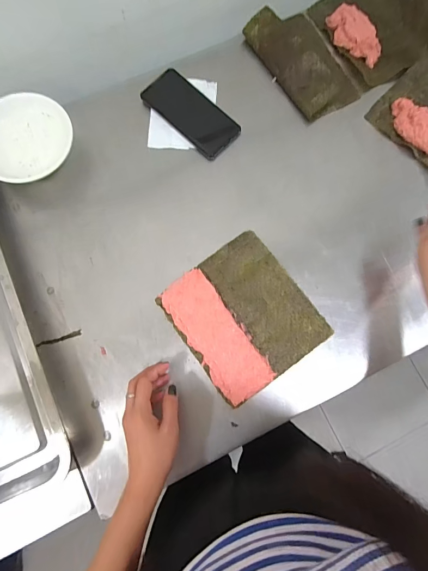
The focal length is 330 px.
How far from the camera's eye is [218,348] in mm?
473

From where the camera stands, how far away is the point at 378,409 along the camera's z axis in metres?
1.196

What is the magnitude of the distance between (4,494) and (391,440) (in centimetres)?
117.0

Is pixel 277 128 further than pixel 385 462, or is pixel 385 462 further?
pixel 385 462

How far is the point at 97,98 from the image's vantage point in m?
0.571

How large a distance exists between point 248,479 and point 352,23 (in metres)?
0.724

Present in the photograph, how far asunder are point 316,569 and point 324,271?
39.0 cm

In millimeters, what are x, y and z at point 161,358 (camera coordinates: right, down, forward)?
(-74, 105, 478)

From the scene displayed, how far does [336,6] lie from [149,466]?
0.792 m

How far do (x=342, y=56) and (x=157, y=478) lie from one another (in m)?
0.707

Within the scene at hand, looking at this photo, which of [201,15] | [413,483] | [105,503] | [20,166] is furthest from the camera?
[413,483]

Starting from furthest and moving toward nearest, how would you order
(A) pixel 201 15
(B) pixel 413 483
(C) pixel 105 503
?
1. (B) pixel 413 483
2. (A) pixel 201 15
3. (C) pixel 105 503

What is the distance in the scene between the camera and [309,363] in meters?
0.478

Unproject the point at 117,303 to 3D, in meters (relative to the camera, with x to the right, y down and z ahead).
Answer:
(-0.142, 0.027, 0.495)

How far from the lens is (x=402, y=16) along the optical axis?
57.8 centimetres

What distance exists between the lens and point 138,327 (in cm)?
48.8

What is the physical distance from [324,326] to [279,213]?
187 mm

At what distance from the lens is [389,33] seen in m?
0.586

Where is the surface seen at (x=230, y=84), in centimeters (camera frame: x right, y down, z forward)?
(2.8, -34.2, 57.0)

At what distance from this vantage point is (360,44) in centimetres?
57.1

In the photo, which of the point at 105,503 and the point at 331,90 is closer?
the point at 105,503

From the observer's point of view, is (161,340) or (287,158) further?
(287,158)

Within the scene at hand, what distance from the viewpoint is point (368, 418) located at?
1210 mm
